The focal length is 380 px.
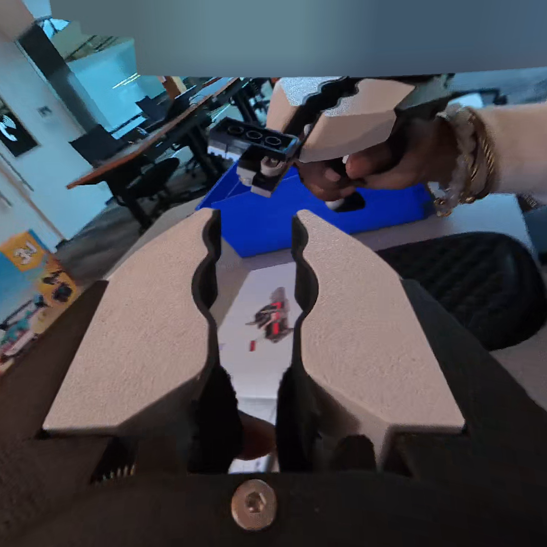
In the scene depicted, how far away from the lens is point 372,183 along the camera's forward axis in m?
0.263

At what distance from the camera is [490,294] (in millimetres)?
285

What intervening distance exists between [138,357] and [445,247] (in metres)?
0.327

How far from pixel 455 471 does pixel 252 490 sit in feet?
0.100

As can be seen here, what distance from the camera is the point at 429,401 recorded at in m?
0.069

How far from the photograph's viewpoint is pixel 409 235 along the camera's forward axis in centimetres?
41.8

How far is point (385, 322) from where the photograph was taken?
0.083 meters

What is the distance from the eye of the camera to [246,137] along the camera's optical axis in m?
0.145

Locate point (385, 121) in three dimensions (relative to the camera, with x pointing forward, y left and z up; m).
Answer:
(0.177, -0.053, 0.073)

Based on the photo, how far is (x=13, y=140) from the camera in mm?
4594

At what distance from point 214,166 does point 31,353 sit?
370.2 cm

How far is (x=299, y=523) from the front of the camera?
0.051m

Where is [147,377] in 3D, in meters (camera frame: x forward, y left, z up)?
(0.071, 0.023, -0.019)

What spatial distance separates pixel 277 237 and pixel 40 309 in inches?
13.00

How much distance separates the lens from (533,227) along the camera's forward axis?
17.58 inches

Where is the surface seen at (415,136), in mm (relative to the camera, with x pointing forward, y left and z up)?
(241, -91, 89)
